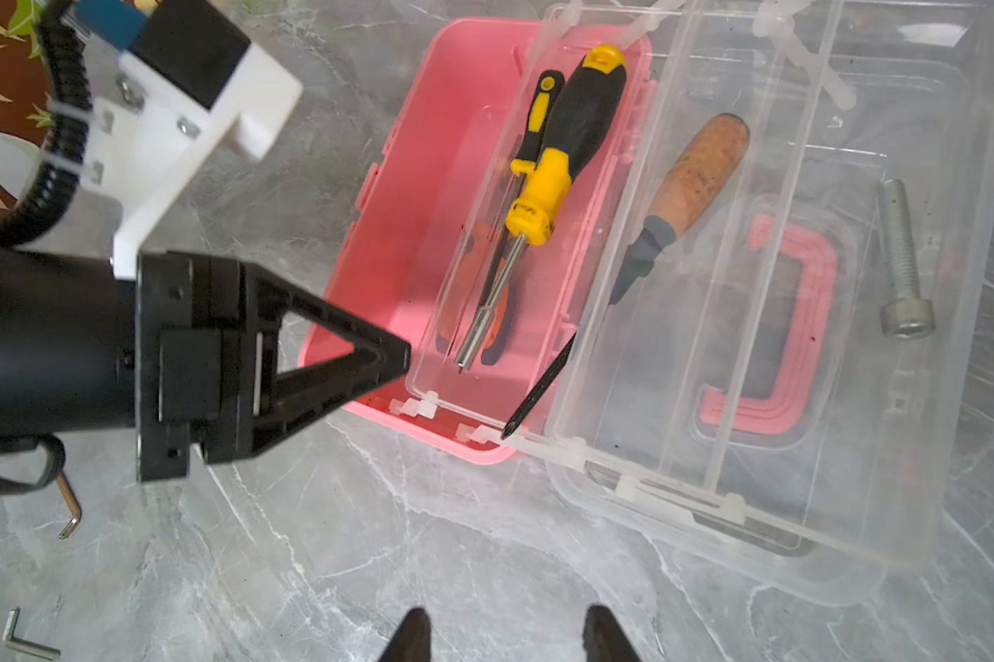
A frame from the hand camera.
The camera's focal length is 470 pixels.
* **tool tip to the bolt at (909,313) along axis (cm):** 9.9
* **gripper-frame up/down to the bolt at (909,313) (cm; count up as positive):** +2.7
* **hand lateral shift for the bolt at (909,313) (cm; count left as positive):** -15.1
